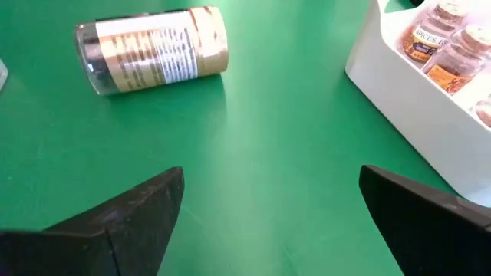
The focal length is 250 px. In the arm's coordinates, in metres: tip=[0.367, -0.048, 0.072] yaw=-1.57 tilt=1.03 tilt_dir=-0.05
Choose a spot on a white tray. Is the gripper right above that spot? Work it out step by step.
White tray: at (406, 107)
Where the gripper would land: (250, 233)
Error right in the image ≈ 0.127 m
Error up in the image ≈ 0.098 m
Image right, in the arm's axes = (cos(yaw), sin(yaw)) = (cos(-1.57), sin(-1.57)) = (0.001, -1.000)
Image up, in the arm's axes = (-sin(yaw), cos(yaw)) = (1.000, 0.001)
Move = error right × image right + error up × image up = 0.127 × (0.001, -1.000) + 0.098 × (1.000, 0.001) = (0.098, -0.127) m
New position = tip + move = (0.367, -0.048) + (0.098, -0.127) = (0.465, -0.175) m
Distance to move = √(0.098² + (-0.127)²) = 0.160 m
Lined up (within 0.02 m)? 0.160 ≥ 0.02, so no
